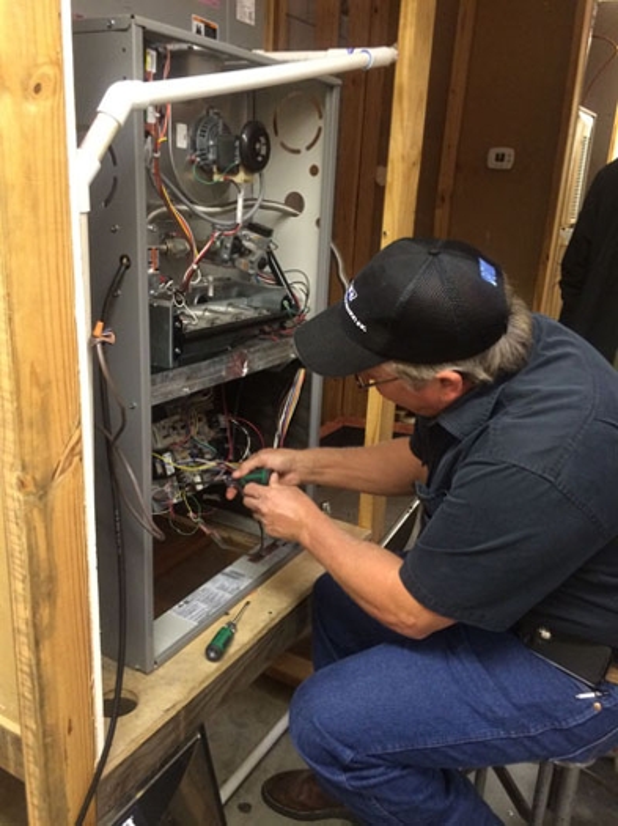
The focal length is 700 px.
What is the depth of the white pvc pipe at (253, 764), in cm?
148.7
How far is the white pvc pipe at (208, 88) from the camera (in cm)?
82.2
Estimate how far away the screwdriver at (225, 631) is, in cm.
115.3
